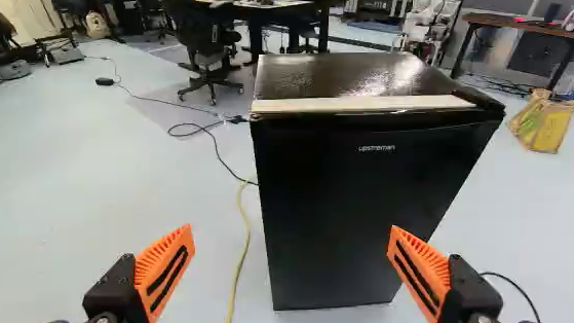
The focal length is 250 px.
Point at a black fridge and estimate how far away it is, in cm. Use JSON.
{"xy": [369, 139], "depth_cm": 45.2}
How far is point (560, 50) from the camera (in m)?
2.23
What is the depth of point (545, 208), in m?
1.34
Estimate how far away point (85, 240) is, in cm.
117.3
